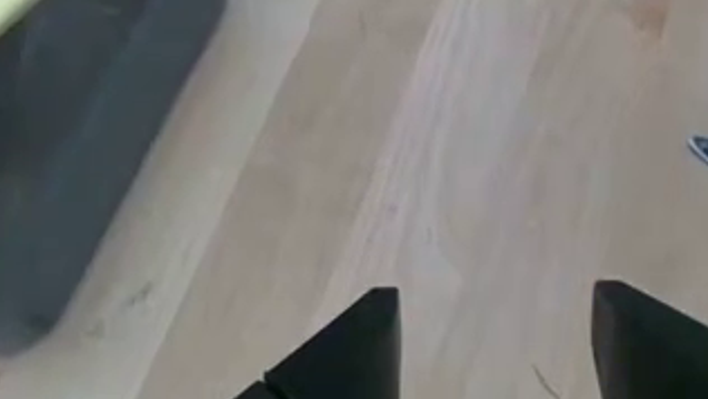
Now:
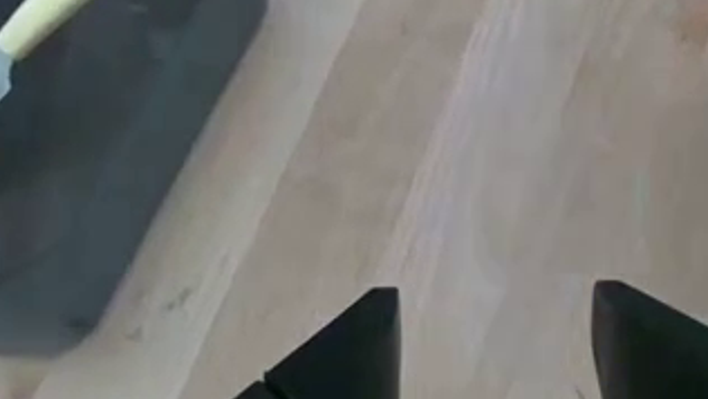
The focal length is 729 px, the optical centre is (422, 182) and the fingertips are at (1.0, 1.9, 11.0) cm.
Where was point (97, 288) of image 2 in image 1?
[58, 284]
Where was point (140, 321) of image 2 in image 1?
[100, 317]
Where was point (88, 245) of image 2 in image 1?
[45, 241]
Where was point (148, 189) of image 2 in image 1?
[107, 185]
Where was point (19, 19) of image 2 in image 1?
out of view
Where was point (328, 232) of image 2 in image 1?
[288, 224]
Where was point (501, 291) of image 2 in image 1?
[463, 281]
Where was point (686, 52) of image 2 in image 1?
[643, 41]
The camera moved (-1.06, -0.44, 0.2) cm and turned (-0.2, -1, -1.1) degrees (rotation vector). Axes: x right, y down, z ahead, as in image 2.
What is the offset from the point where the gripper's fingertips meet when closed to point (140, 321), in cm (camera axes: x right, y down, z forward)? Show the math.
In image 1: (100, 317)
Lens distortion: small
Without the rotation = (100, 317) rotated by (0.2, 1, 1.1) degrees = (113, 307)
Disparity in x = 113 - 140 = -27 px
Pixels from centre = 113 - 422 = -309 px
Depth = (focal length × move right - pixels from centre × move ahead) / disparity = (729 × (-1.06) - (-309) × 0.2) / (-27) = (-772.74 - (-61.8)) / (-27) = -710.94 / (-27) = 26.3 cm
Right of the camera ≈ -10.3 cm
Down from the camera ≈ 5.1 cm
From the fingertips = (right, down, depth) - fingertips = (-10.3, 5.1, 26.3) - (1.0, 1.9, 11.0) = (-11.3, 3.2, 15.3) cm
Would closing now pinch that exact spot? no
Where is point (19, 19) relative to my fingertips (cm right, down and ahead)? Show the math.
In image 1: out of view, so can't triangulate
Depth by eye ≈ 23.0 cm
Right of the camera ≈ -12.9 cm
Down from the camera ≈ -5.2 cm
From the fingertips = (right, down, depth) - fingertips = (-12.9, -5.2, 23.0) - (1.0, 1.9, 11.0) = (-13.9, -7.1, 12.0) cm
Would closing now pinch that exact spot? no
